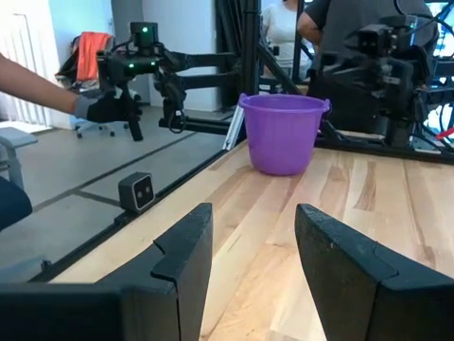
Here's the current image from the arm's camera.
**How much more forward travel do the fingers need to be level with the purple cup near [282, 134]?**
42.5 centimeters.

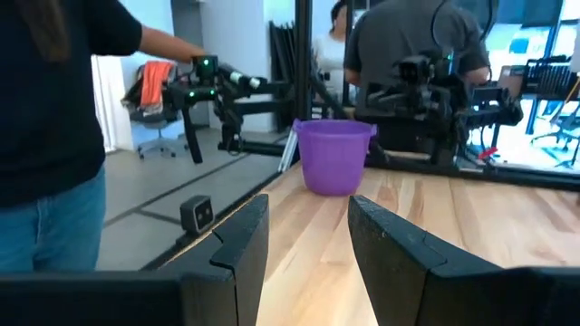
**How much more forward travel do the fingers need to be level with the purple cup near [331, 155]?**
42.0 centimeters.

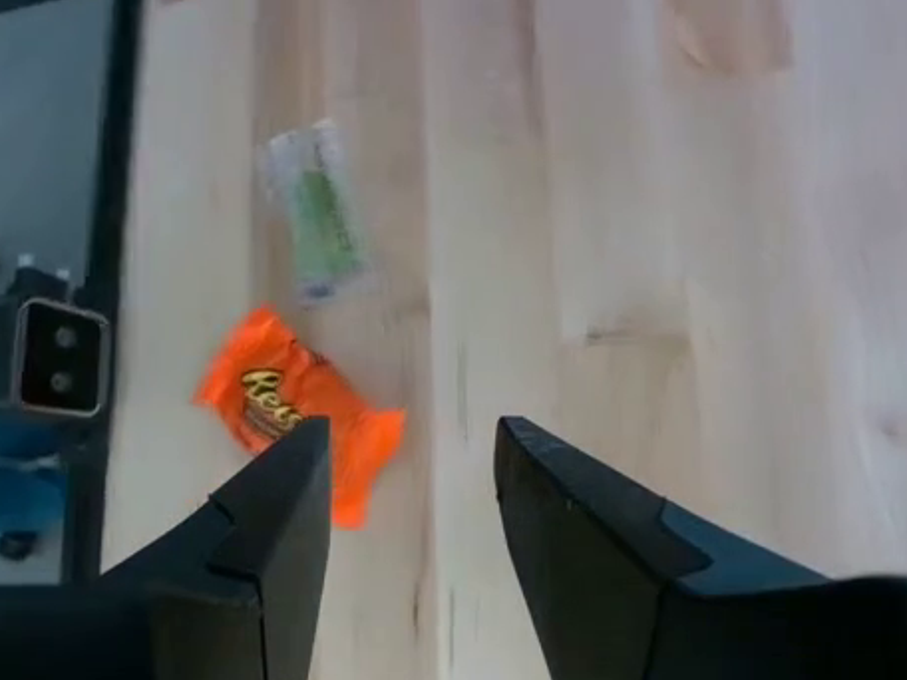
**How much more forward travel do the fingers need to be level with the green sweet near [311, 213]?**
16.8 centimeters.

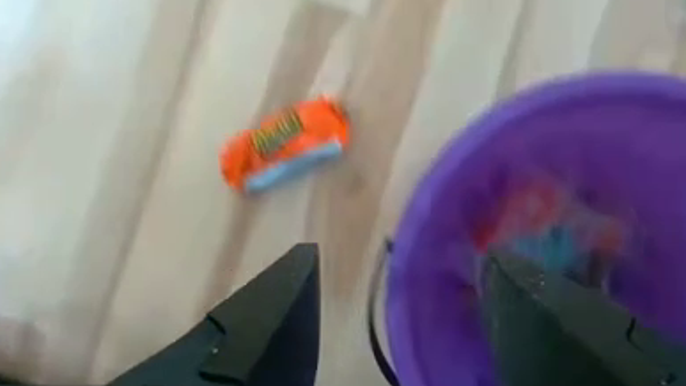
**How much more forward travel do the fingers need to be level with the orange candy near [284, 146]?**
22.2 centimeters.

